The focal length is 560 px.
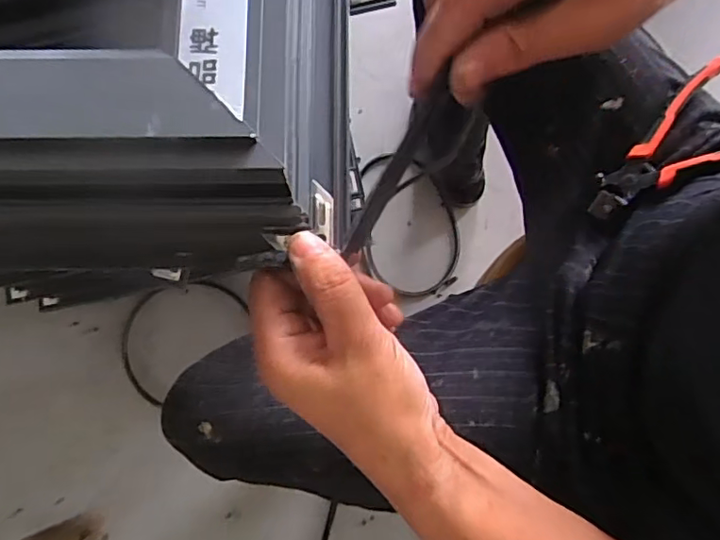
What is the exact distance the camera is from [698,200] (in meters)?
0.447

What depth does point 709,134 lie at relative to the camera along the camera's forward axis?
0.492 m

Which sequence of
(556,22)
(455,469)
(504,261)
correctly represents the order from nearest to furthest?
1. (556,22)
2. (455,469)
3. (504,261)

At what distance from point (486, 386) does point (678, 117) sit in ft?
0.950

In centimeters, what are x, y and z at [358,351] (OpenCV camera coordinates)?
(-0.1, 3.5, 24.2)

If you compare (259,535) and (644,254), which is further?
(259,535)

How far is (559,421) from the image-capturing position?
1.501 feet

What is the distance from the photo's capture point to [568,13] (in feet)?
0.759

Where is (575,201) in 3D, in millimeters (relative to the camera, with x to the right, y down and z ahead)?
(198, -63, 522)

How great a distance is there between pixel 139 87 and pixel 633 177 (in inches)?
17.04

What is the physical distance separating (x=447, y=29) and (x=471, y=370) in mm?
328

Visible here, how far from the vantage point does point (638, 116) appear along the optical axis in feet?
1.661

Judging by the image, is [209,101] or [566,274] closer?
[209,101]

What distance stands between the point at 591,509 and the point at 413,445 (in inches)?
10.34

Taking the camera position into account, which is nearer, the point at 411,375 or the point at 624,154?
the point at 411,375

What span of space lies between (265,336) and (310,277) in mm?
35

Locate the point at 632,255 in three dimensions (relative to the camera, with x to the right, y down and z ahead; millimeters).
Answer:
(217, -12, 450)

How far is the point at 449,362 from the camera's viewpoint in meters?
0.498

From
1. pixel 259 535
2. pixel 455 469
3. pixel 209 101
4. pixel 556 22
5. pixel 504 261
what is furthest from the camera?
pixel 259 535

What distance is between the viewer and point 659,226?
450 mm

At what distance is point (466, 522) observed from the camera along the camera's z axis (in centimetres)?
26.1

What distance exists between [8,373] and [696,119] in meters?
1.070

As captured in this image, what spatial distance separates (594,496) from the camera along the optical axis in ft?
1.420
